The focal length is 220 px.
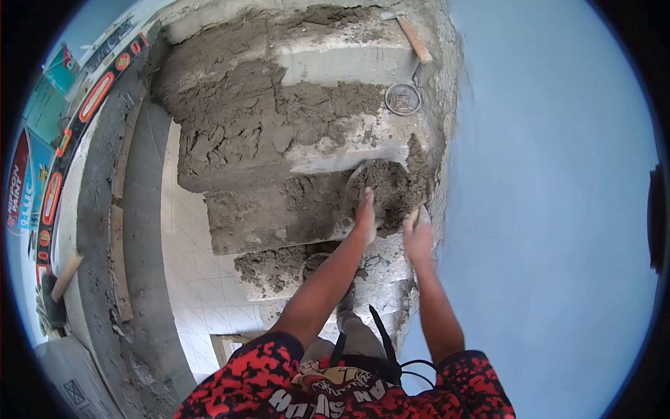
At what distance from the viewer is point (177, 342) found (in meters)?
0.423

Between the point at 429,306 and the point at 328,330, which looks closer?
the point at 429,306

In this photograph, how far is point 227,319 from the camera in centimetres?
293.8

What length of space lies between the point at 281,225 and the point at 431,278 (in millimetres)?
604

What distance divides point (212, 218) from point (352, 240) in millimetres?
685

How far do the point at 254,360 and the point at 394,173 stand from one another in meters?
0.619

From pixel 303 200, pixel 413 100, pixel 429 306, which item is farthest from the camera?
pixel 303 200

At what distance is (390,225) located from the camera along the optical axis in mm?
689

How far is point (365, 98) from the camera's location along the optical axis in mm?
658

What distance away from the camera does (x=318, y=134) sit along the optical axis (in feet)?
2.027

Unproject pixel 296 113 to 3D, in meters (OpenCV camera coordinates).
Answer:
(-0.117, -0.317, 0.589)

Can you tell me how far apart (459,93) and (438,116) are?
14.7cm

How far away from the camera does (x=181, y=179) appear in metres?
0.599

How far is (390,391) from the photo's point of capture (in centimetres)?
22.5

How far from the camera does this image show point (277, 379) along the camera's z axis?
0.204m

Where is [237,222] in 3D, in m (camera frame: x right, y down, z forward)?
(-0.404, 0.019, 0.828)

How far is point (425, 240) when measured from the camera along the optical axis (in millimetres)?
446

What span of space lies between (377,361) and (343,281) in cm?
28.8

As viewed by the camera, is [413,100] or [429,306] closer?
[429,306]

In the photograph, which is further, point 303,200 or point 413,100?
point 303,200

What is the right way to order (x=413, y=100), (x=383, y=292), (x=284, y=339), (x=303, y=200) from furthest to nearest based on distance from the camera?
(x=383, y=292)
(x=303, y=200)
(x=413, y=100)
(x=284, y=339)

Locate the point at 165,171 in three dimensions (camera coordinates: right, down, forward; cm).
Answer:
(-297.8, -82.8, 285.1)

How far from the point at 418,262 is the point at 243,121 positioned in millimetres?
635
